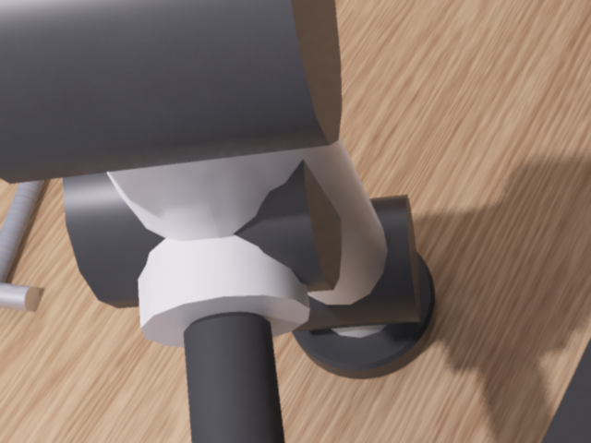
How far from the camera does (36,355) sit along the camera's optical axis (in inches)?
33.47

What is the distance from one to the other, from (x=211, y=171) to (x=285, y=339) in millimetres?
499

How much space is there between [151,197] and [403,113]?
594 millimetres

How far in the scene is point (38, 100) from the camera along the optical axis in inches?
9.86

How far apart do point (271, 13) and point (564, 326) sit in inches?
23.36

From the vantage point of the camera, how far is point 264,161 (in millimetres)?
339

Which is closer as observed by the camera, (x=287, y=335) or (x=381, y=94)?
(x=287, y=335)

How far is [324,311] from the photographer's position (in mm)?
669

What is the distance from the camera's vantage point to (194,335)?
384mm

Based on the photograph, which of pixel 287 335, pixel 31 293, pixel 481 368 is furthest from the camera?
pixel 31 293

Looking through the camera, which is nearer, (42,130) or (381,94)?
(42,130)

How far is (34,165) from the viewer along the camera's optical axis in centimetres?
27.8

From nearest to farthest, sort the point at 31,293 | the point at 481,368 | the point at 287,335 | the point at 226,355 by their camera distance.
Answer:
1. the point at 226,355
2. the point at 481,368
3. the point at 287,335
4. the point at 31,293

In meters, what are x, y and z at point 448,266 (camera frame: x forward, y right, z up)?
(0.797, 0.149, -0.044)

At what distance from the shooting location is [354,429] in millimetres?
742

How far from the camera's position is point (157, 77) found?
0.24m

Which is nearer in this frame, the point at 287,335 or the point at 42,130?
the point at 42,130

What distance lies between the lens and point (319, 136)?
0.26 metres

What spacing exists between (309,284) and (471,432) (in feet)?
1.25

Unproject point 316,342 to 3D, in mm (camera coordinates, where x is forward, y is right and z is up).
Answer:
(752, 19, -111)

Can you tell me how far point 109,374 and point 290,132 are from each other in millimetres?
618

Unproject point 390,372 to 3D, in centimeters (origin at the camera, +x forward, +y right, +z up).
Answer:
(75.2, 8.7, -13.9)

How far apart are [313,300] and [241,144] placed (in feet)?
1.33
